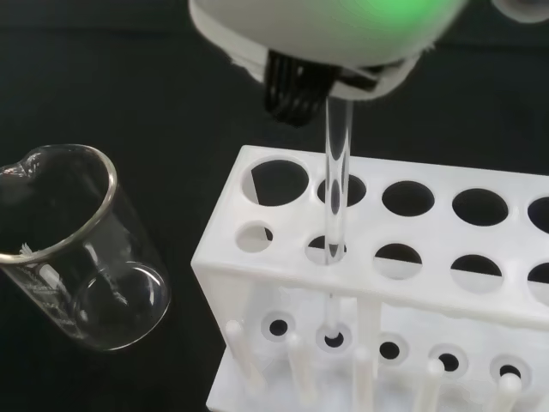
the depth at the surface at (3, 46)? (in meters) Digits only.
0.507

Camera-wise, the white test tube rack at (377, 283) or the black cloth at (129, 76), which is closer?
white test tube rack

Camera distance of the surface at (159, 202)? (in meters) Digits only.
0.354

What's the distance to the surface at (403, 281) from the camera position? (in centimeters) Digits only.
19.5

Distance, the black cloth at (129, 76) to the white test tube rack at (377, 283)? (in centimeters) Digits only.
33.5

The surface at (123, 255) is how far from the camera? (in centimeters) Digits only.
25.2

